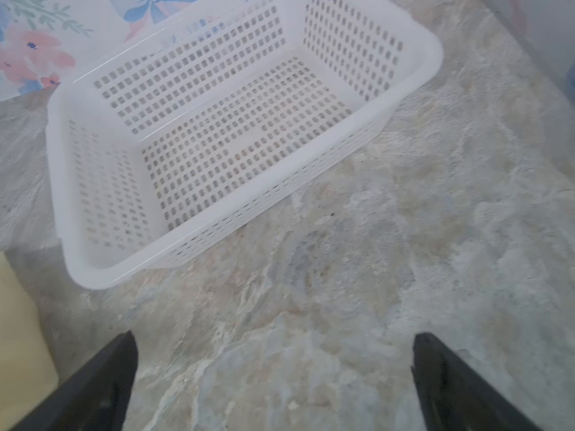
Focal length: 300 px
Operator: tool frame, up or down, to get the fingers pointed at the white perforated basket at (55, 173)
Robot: Down.
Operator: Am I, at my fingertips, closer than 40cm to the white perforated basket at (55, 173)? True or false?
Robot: True.
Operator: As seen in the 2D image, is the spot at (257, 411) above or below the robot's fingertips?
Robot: Below.
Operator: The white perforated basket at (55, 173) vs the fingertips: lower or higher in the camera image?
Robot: Higher.
